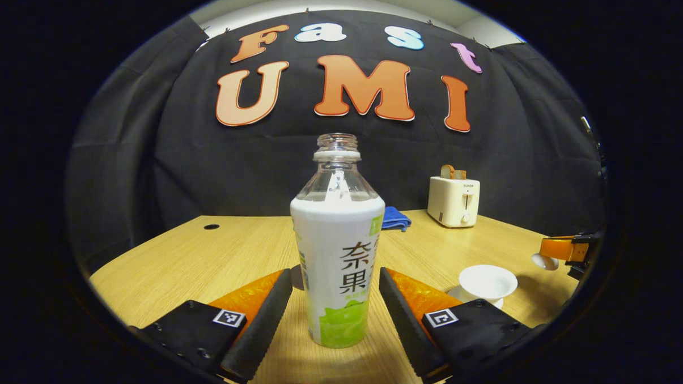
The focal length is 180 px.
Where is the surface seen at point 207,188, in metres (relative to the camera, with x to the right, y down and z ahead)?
(-0.525, -0.017, 0.574)

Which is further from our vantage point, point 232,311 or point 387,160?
point 387,160

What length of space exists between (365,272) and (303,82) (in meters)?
0.673

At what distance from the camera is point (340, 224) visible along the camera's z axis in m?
0.095

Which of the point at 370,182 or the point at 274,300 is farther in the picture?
the point at 370,182

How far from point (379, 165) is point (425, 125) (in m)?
0.268

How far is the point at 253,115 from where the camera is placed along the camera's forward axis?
1.760ft

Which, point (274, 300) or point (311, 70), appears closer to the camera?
point (274, 300)

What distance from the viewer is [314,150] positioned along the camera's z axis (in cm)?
59.2

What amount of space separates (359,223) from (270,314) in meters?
0.082

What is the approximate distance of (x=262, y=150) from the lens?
566 millimetres

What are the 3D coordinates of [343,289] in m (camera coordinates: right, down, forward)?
(0.002, 0.073, 0.104)

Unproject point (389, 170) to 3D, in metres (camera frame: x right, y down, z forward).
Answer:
(0.175, -0.090, 0.638)

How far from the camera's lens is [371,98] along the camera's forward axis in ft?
1.868

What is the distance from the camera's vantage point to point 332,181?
0.108 meters

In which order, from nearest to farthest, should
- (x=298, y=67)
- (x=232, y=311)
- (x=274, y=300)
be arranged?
(x=232, y=311), (x=274, y=300), (x=298, y=67)

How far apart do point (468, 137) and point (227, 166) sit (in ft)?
3.284

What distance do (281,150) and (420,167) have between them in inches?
20.13

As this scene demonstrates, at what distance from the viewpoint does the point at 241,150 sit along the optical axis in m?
0.556

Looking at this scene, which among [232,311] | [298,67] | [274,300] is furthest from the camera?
[298,67]

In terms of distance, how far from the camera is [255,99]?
0.532 metres

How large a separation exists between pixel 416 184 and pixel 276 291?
665 millimetres

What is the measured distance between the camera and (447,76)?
1.852ft
